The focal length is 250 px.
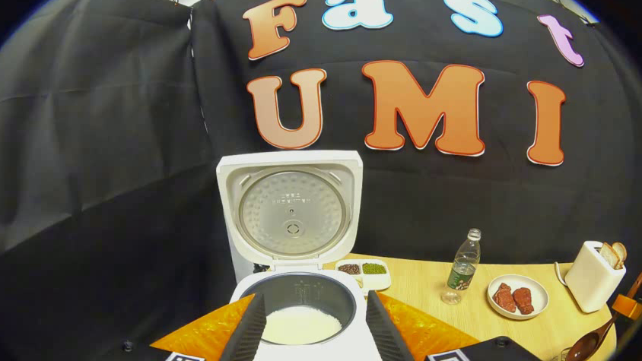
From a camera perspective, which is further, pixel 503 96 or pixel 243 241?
pixel 503 96

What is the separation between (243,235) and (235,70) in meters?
0.811

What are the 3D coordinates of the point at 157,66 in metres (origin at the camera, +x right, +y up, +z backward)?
(-0.612, 0.521, -0.682)

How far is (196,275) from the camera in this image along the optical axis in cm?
88.7

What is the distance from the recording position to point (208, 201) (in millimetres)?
969

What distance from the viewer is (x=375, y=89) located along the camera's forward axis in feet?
2.177

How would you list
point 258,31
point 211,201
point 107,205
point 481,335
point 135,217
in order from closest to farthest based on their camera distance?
point 481,335 → point 107,205 → point 135,217 → point 258,31 → point 211,201

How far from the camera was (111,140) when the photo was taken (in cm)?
50.6

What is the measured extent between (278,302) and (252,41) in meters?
1.013

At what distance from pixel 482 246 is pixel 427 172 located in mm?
333

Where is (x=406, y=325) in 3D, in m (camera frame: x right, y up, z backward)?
(0.043, -0.078, -0.092)

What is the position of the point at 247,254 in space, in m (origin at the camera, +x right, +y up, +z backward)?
(-0.143, -0.162, -0.439)

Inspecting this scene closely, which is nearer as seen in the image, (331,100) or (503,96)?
(503,96)

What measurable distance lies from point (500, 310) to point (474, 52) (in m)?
0.767

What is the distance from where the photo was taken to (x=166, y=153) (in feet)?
2.402

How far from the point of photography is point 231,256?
3.811 ft

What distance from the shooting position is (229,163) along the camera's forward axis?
363 mm

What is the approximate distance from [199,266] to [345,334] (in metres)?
0.876

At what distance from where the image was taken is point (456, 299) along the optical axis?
45.1 cm

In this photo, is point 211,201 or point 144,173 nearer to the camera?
point 144,173

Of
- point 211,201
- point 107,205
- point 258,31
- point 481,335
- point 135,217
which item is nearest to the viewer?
point 481,335

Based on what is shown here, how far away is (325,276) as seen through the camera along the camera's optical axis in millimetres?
429

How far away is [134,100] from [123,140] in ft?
0.555
